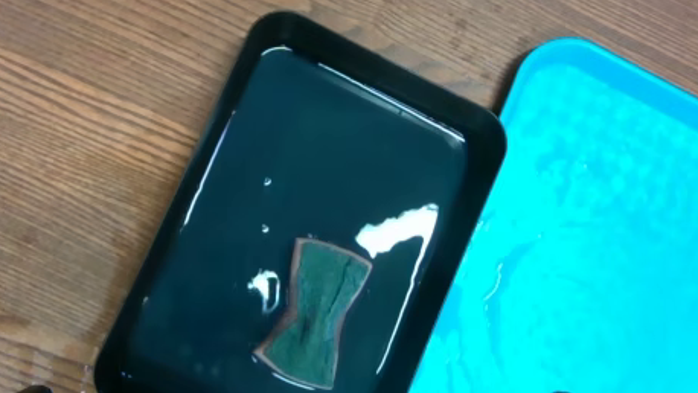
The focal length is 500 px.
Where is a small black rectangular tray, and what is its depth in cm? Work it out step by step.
Pixel: (264, 345)
Edges: (173, 198), (439, 307)
Apparent size = √((439 - 173)² + (307 - 198)²) = 287 px
Actual size ≈ 19.4 cm
Distance = focal length · actual size / apparent size = 500 · 19.4 / 287 = 33.8 cm
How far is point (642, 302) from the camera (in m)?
0.385
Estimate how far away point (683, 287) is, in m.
0.390
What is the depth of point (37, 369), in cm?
32.4
